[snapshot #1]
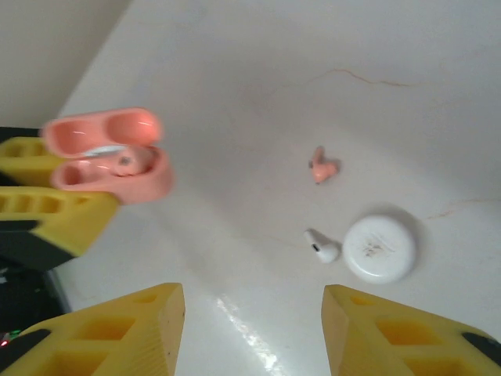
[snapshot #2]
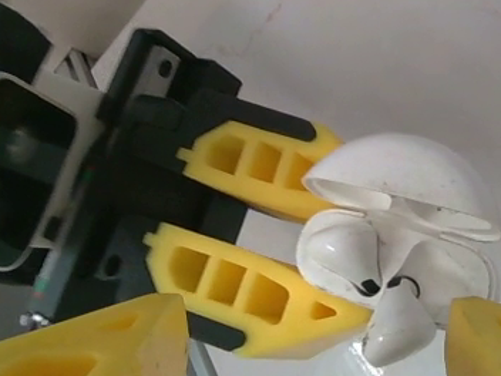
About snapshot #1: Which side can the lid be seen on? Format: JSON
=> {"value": "left"}
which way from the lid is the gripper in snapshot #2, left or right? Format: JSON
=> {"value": "left"}
